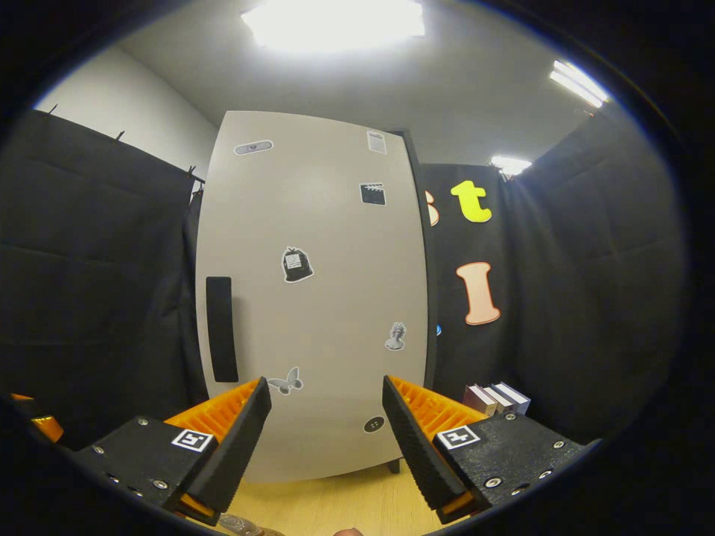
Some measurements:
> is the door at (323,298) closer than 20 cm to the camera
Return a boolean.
false
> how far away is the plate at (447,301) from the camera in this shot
not in frame
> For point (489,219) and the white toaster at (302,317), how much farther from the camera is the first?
not in frame
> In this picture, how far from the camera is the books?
45.7 cm
